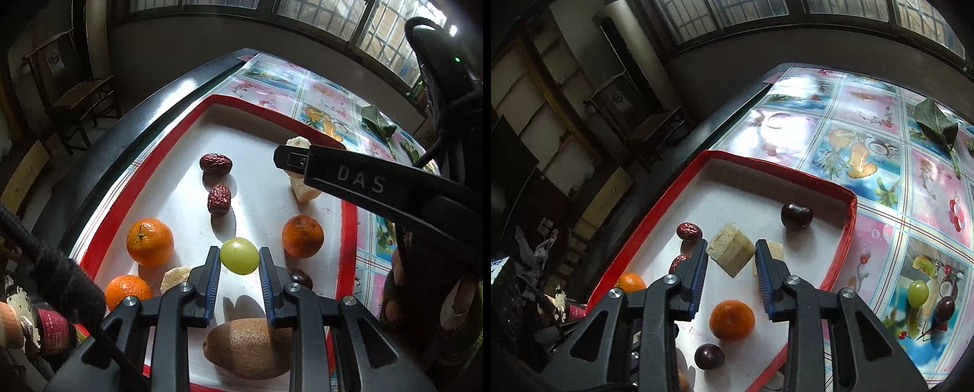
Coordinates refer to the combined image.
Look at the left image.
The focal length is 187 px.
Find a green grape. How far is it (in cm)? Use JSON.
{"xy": [240, 255], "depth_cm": 11.2}
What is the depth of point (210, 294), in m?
0.078
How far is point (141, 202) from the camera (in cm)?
15.3
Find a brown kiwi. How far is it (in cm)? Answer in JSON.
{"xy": [248, 347], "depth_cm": 8.3}
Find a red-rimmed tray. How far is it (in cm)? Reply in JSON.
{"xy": [168, 156], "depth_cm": 17.9}
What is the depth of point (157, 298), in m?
0.073
